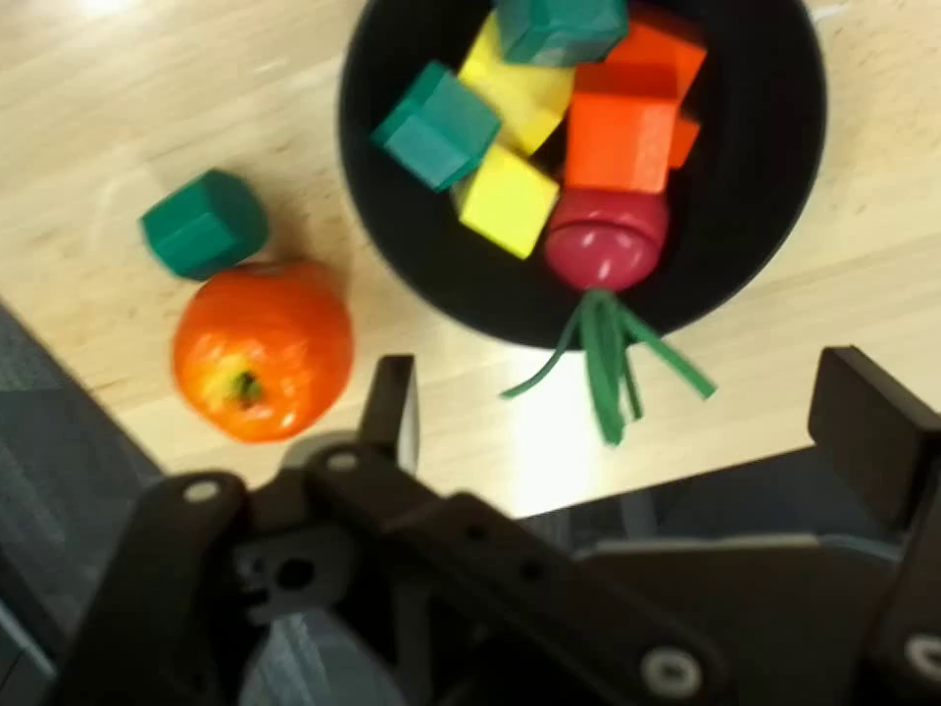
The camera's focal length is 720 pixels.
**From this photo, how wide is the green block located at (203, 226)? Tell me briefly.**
The green block located at (203, 226): about 2.0 in.

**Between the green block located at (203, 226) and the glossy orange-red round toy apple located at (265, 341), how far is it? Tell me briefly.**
Around 2.2 in, point to point.

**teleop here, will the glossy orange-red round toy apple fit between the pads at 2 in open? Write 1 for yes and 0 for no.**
0

